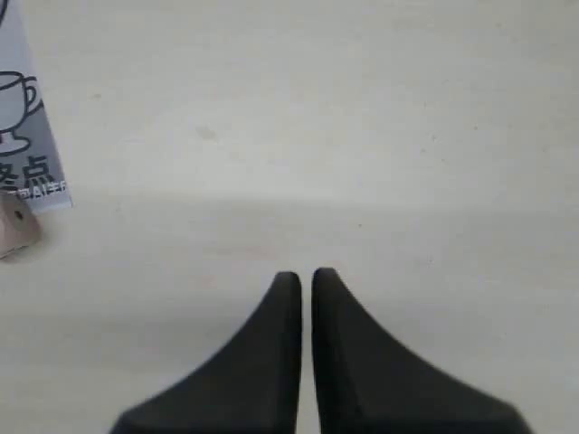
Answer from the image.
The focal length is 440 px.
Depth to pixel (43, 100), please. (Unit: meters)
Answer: about 0.241 m
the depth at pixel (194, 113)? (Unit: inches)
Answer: about 9.8 in
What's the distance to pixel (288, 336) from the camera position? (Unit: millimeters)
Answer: about 82 mm
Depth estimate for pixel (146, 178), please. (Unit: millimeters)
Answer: about 248 mm
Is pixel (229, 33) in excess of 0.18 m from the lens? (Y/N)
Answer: Y
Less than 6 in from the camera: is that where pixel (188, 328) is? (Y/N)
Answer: N
